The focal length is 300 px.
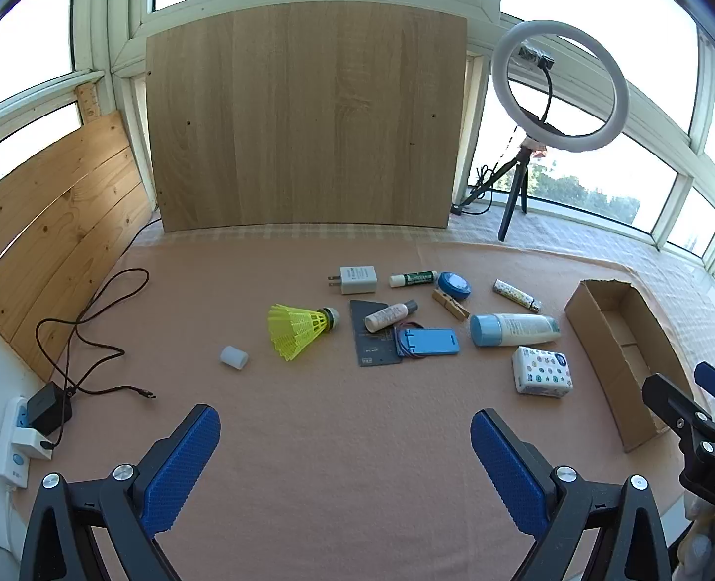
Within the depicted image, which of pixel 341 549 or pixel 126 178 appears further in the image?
pixel 126 178

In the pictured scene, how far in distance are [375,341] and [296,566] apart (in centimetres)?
26.1

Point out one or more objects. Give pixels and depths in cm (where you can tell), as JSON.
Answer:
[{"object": "pink cloth", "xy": [345, 474], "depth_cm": 24.3}, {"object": "box", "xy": [611, 346]}]

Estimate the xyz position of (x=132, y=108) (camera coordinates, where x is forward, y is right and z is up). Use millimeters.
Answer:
(425, -463, 402)

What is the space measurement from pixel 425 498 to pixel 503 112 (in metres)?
0.688

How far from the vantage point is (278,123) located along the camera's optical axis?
1.447 feet

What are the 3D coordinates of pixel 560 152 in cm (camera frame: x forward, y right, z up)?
(60.7, 52.7, 37.2)

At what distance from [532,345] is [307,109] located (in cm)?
49.2

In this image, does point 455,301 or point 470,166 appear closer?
point 455,301

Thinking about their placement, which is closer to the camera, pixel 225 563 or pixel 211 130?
pixel 225 563

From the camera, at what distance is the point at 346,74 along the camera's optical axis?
0.403 meters

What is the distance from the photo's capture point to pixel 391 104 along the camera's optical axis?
17.08 inches

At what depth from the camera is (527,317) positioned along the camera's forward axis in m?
0.365

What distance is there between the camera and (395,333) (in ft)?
1.163

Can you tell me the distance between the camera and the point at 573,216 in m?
0.681

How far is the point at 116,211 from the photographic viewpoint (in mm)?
444

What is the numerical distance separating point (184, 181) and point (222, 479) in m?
0.496

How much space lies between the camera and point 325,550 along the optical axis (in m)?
0.188
